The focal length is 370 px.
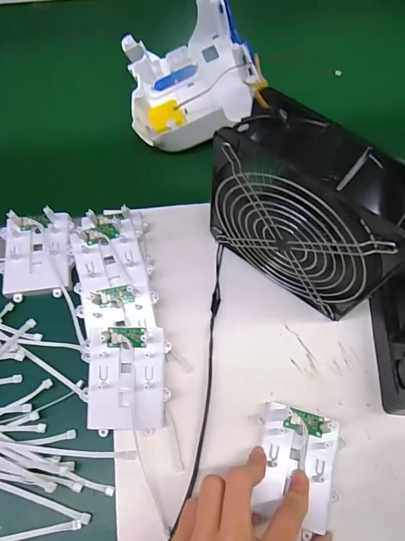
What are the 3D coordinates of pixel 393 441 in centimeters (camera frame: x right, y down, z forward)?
(15.7, 14.0, 30.1)

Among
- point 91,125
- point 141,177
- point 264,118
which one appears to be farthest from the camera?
point 141,177

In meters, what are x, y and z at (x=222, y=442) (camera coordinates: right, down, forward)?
(0.016, 0.140, 0.301)

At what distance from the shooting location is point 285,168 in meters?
0.249

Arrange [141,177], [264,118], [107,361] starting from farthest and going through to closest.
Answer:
1. [141,177]
2. [107,361]
3. [264,118]

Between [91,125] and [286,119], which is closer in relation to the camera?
[286,119]

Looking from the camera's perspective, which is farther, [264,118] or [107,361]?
[107,361]

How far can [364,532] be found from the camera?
27.8cm

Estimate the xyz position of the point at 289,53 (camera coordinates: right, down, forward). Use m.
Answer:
(0.243, -0.605, 1.064)

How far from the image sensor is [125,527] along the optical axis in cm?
27.3

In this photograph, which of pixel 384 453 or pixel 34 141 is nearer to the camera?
pixel 384 453

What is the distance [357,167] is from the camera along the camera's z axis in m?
0.236

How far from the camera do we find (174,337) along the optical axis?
33.8 centimetres

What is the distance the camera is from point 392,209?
253mm

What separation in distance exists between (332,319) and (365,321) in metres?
0.031

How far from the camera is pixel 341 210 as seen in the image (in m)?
0.234

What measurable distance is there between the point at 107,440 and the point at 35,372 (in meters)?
0.085

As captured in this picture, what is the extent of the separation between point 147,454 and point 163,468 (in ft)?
0.055

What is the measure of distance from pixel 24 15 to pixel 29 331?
0.480 m

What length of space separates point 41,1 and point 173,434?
0.625 m

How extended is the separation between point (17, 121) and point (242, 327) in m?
0.458

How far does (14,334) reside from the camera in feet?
1.098

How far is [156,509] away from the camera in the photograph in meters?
0.278
